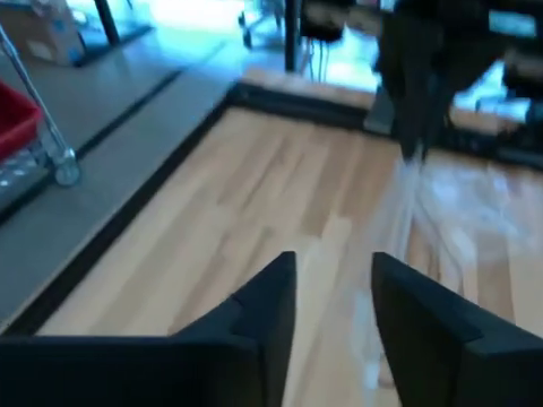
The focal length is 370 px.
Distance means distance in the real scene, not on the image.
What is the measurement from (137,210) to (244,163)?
19.4 cm

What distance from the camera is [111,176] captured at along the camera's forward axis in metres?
1.812

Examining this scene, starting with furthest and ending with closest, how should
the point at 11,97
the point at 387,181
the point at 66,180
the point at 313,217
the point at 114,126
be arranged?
the point at 114,126
the point at 66,180
the point at 11,97
the point at 387,181
the point at 313,217

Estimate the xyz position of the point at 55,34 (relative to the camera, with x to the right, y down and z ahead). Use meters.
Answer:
(-1.483, -1.170, 2.649)

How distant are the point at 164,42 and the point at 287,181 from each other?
286.7 cm

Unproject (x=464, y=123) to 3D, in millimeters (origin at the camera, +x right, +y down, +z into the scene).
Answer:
(395, -164, 718)

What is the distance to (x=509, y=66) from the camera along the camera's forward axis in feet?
0.736

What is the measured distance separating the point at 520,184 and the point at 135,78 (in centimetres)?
254.1

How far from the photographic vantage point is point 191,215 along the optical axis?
567 millimetres

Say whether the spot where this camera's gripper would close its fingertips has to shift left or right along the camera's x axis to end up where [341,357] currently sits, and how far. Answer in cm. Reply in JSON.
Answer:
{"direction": "right", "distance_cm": 5.9}

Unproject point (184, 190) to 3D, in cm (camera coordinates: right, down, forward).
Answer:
(-13.9, -2.1, 60.7)

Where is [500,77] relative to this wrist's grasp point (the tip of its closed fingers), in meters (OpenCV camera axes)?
(0.139, -0.107, 0.131)

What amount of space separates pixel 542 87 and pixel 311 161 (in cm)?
43.6

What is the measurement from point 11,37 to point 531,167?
3.345 metres

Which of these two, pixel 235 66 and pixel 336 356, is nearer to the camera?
pixel 336 356

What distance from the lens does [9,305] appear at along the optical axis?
1336mm

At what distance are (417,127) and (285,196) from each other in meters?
0.385

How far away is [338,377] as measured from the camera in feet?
1.274

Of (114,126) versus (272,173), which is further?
(114,126)

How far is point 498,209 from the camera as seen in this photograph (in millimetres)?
551

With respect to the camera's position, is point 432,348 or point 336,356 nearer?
point 432,348

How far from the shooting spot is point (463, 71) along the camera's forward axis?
0.689ft

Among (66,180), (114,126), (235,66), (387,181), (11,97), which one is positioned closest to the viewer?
(387,181)

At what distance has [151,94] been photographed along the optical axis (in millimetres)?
2403

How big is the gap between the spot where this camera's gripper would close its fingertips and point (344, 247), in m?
0.416

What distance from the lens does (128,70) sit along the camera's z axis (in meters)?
2.682

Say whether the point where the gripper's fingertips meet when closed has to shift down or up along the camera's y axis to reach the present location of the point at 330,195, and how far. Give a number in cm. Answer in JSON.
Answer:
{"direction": "up", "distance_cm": 3.4}
